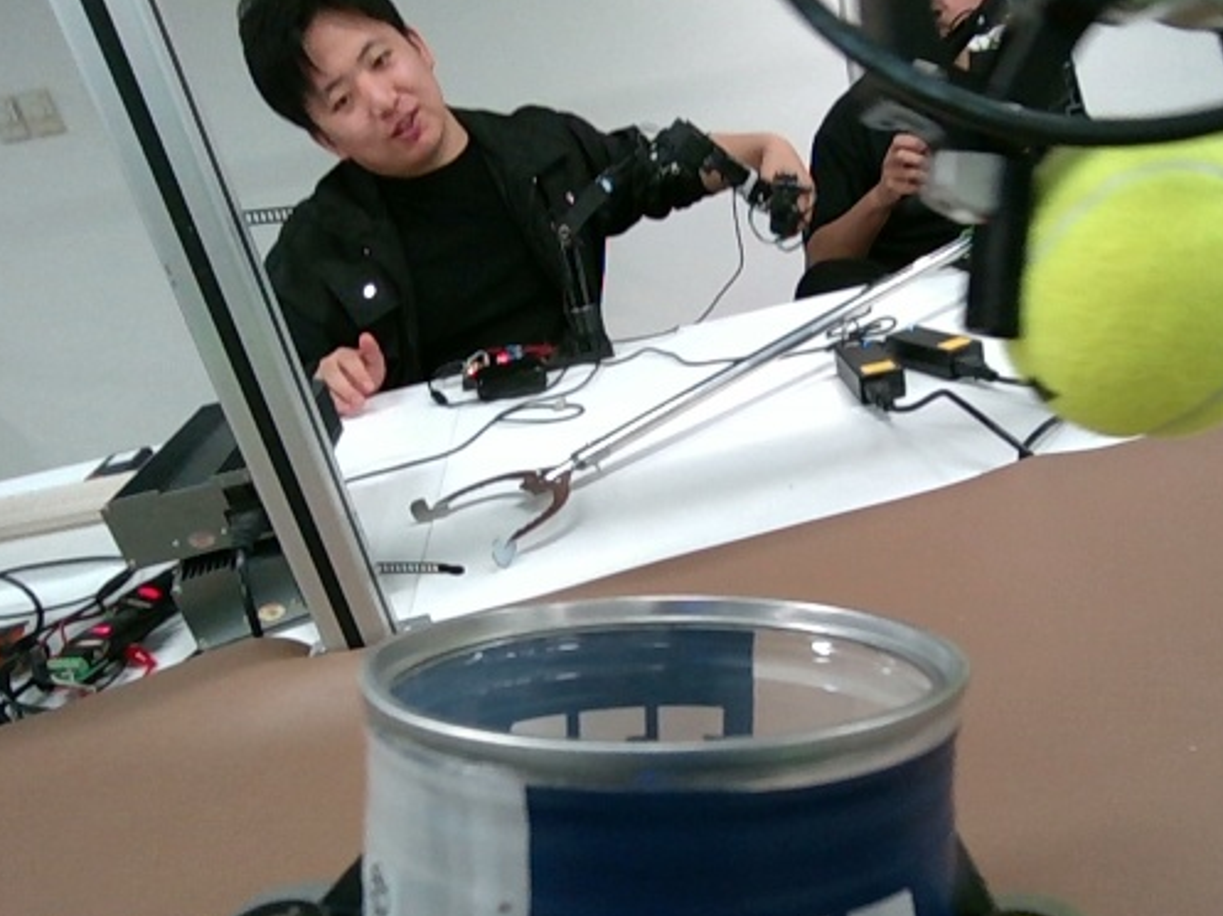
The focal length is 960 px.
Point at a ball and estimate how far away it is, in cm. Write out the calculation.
Pixel: (1170, 281)
Opposite edges: (1167, 146), (1167, 434)
Apparent size = 434 - 146 = 288 px
Physical size ≈ 6.9 cm
Depth = focal length · physical size / apparent size = 960 · 6.9 / 288 = 23.0 cm
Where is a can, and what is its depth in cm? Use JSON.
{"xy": [663, 821], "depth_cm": 8.6}
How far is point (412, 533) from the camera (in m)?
0.809
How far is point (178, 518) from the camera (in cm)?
66.6
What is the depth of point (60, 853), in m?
0.490
